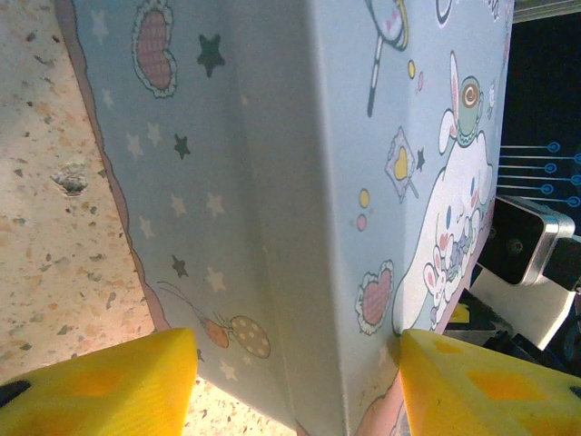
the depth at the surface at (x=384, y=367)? ~8.3cm
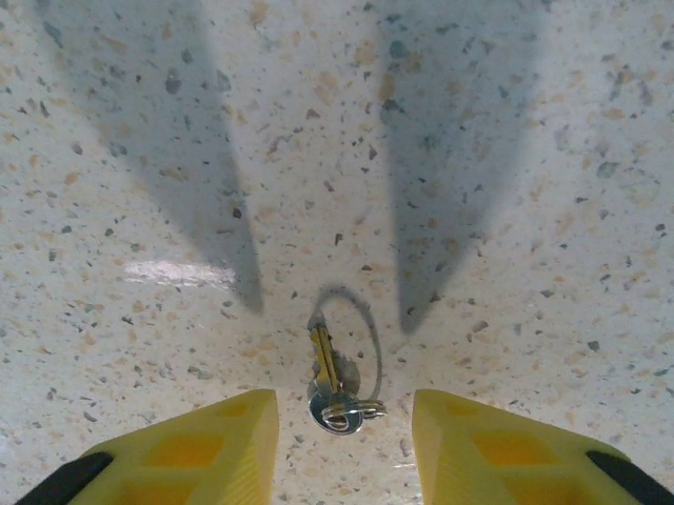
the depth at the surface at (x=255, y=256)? ~9.1cm
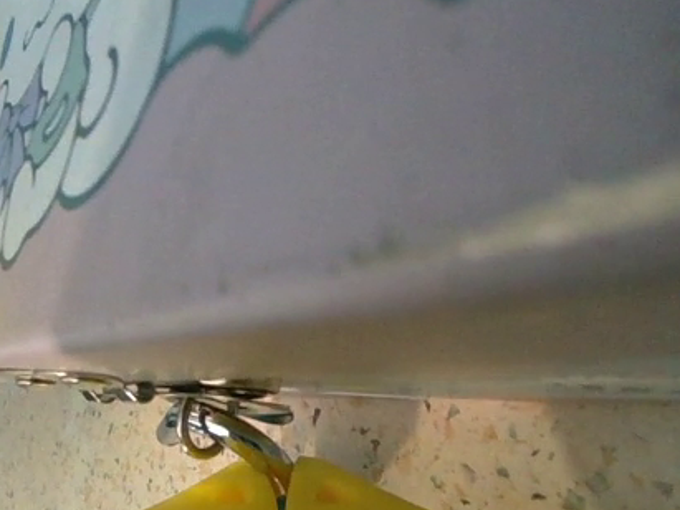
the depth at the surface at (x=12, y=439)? ~28.5cm
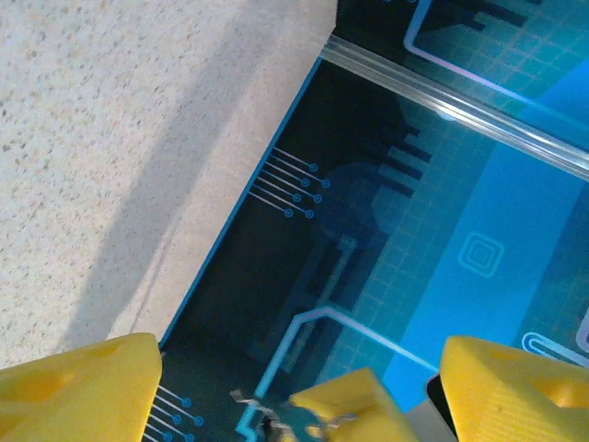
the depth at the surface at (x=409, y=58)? ~72.7cm
